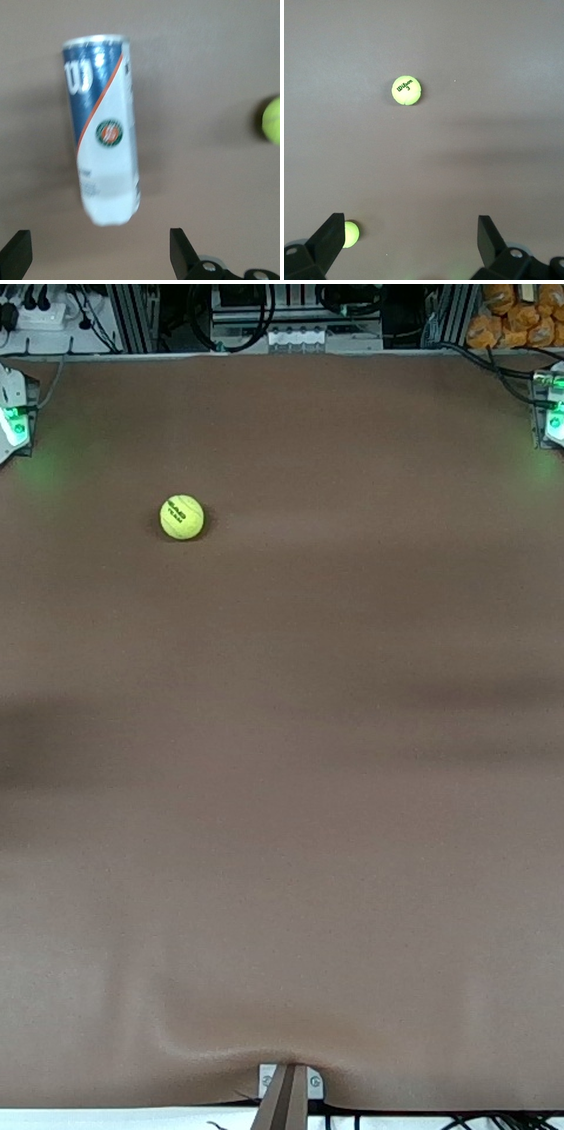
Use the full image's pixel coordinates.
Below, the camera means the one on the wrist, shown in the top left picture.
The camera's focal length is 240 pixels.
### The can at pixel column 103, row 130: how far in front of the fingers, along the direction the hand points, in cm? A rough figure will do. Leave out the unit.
10

